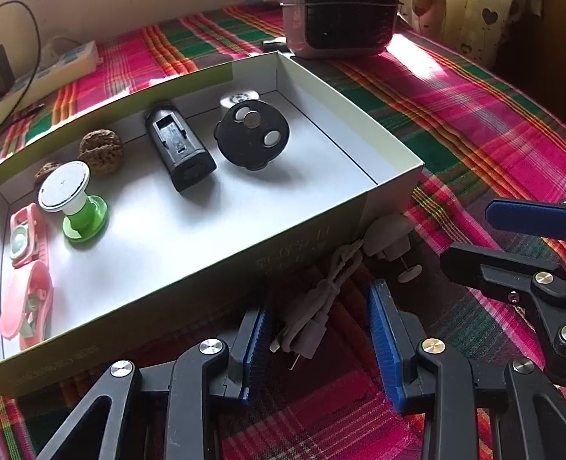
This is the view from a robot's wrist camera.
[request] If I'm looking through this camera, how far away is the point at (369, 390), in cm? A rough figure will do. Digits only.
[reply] 11
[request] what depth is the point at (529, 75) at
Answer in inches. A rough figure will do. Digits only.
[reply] 23
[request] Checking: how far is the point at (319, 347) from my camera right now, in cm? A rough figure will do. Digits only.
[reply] 12
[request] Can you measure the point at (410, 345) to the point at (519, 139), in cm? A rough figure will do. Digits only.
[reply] 24
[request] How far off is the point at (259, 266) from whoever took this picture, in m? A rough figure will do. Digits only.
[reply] 0.11
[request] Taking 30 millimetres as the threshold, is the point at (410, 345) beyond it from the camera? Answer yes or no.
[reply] yes
